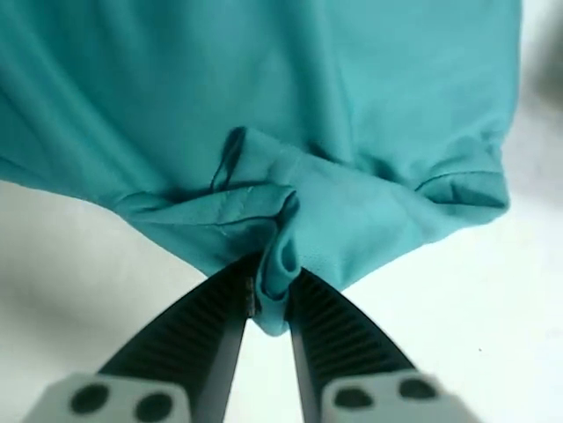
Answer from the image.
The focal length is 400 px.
<question>Along the viewing direction, how far away is pixel (266, 90)?</question>
<answer>131 mm</answer>
<question>For this image, determine the depth of pixel (258, 333).</question>
<answer>175 mm</answer>
<question>Please tell me the depth of pixel (286, 236) as seen from the camera.</question>
<answer>131 mm</answer>
<question>I want the one farther from the camera, pixel (435, 357) or pixel (320, 174).</question>
<answer>pixel (435, 357)</answer>
<question>depth from camera for the teal shirt at (290, 159)</question>
<answer>136 mm</answer>
<question>How far does the camera sit from pixel (536, 337)?</question>
<answer>173 mm</answer>
<question>How far does pixel (101, 229) lie from the point of view of this shot?</question>
<answer>157 mm</answer>
<question>How far is the teal shirt at (290, 159) away from pixel (258, 333)?</question>
<answer>83 mm</answer>
